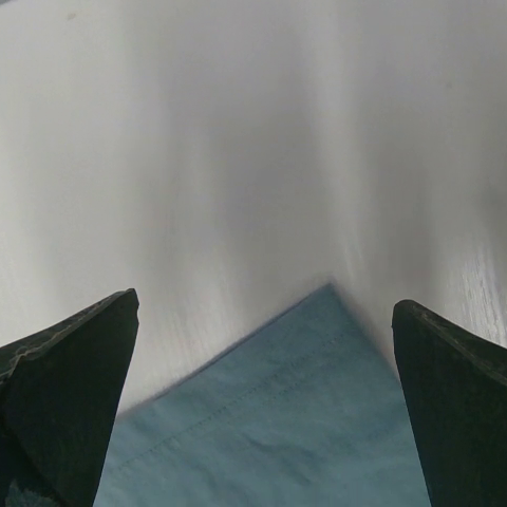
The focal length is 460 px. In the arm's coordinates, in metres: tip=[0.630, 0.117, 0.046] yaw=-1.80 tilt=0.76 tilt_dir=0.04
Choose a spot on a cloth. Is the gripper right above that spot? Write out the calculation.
Cloth: pixel (280, 430)
Where the gripper would land: (278, 291)
Gap right in the image ≈ 0.000 m
Gap up in the image ≈ -0.057 m
Image right, in the arm's axes = (cos(yaw), sin(yaw)) = (cos(-1.80), sin(-1.80)) = (-0.227, -0.974)
Image up, in the arm's axes = (-sin(yaw), cos(yaw)) = (0.974, -0.227)
Move = gap right × image right + gap up × image up = 0.000 × (-0.227, -0.974) + (-0.057) × (0.974, -0.227) = (-0.056, 0.013) m
Target = tip + move = (0.630, 0.117) + (-0.056, 0.013) = (0.574, 0.130) m
Length of the move = √((-0.056)² + 0.013²) = 0.057 m
Lined up (within 0.02 m)? 0.057 ≥ 0.02, so no
